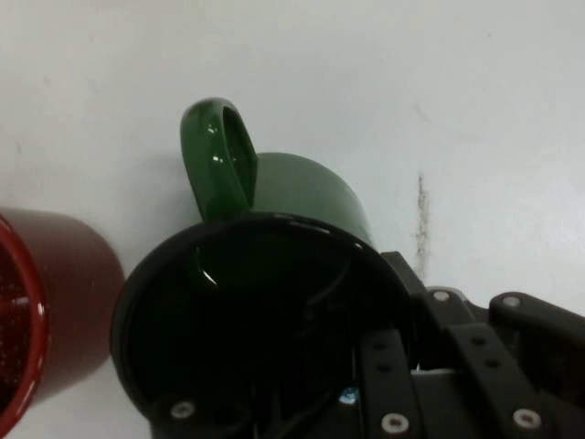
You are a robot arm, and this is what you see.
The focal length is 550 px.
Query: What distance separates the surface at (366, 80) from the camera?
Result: Roughly 267 mm from the viewpoint.
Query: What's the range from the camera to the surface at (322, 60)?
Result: It's roughly 269 mm from the lens.
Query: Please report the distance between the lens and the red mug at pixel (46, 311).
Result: Depth: 185 mm.
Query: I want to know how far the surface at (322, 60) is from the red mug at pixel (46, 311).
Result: Estimated: 167 mm.
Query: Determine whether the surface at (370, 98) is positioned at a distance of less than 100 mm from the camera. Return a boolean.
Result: false
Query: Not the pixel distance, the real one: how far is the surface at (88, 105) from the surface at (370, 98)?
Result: roughly 139 mm
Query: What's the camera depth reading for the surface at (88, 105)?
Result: I'd estimate 277 mm.
